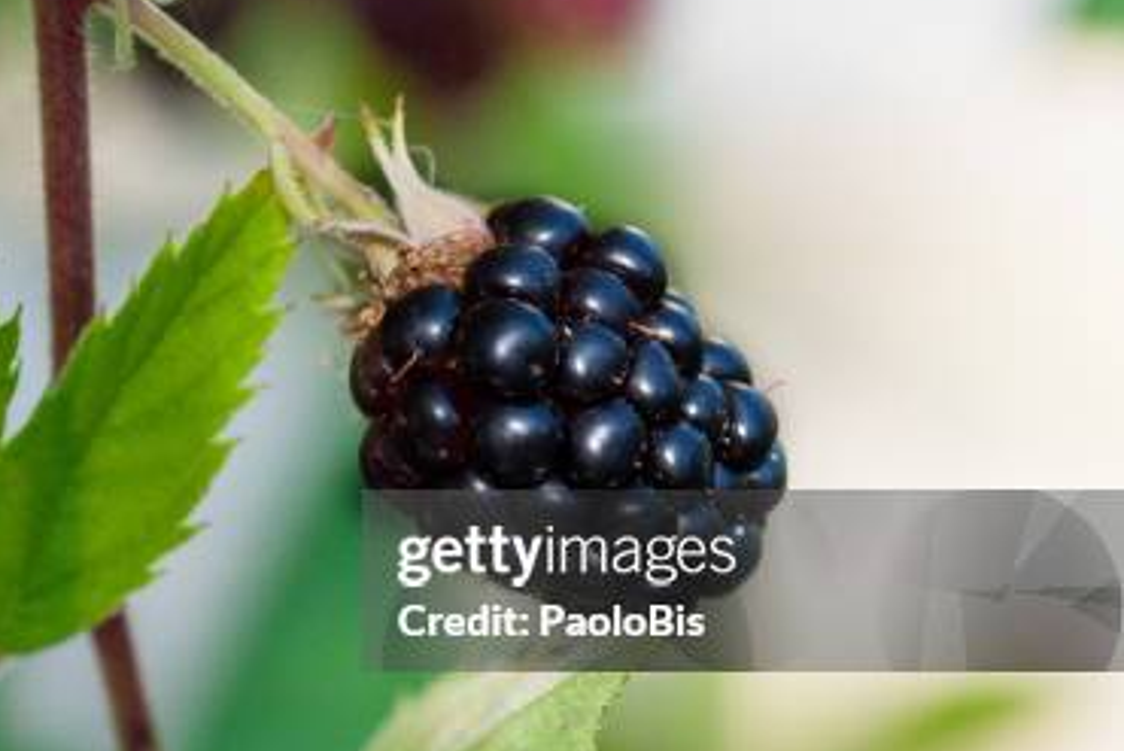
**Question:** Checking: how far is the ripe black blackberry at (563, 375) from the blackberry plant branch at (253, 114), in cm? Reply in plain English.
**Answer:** The 3D distance between the ripe black blackberry at (563, 375) and the blackberry plant branch at (253, 114) comes to 2.0 centimeters.

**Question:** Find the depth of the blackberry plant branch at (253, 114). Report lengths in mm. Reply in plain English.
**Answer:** The distance between the lens and the blackberry plant branch at (253, 114) is 176 millimeters.

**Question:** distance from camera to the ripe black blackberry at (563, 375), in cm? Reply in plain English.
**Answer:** From the viewpoint of this photo, the ripe black blackberry at (563, 375) is 18.2 centimeters away.

